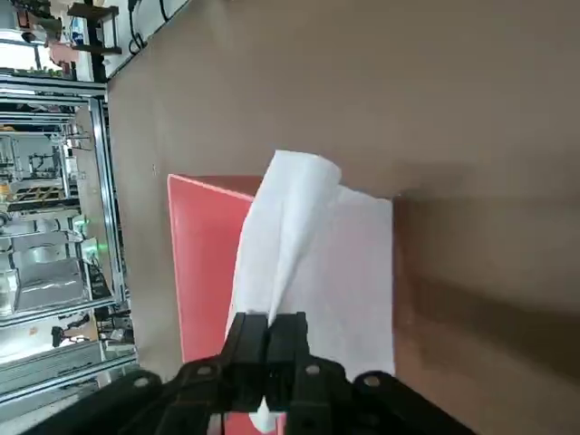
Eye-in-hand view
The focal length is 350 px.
<question>Distance of the spot at pixel 556,293 from the lens (mm)? Leave out the unit.</question>
<answer>184</answer>
<question>Which one is more distant from the lens: the spot at pixel 514,260 or the spot at pixel 260,156?</question>
<answer>spot at pixel 260,156</answer>
<question>Range to the spot at pixel 520,395 (mm)? Leave out the unit.</question>
<answer>206</answer>
<question>From where this photo was taken, how far away is the spot at pixel 184,128 (mm)? Leave out the unit.</question>
<answer>649</answer>
<question>Give me the range from the camera to the spot at pixel 8,115. Give it in mm. Leave out the unit.</question>
<answer>3319</answer>
<question>If I drew a straight line from the spot at pixel 8,115 to the spot at pixel 220,211, how long would it be (mm)? Leave out the unit.</question>
<answer>4022</answer>
